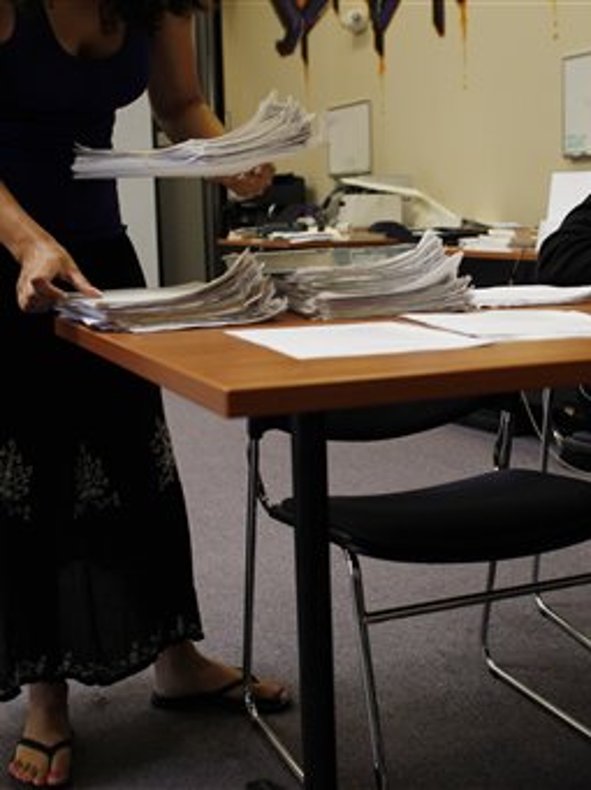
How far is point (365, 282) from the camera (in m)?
1.40
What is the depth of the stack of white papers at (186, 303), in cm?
127.1
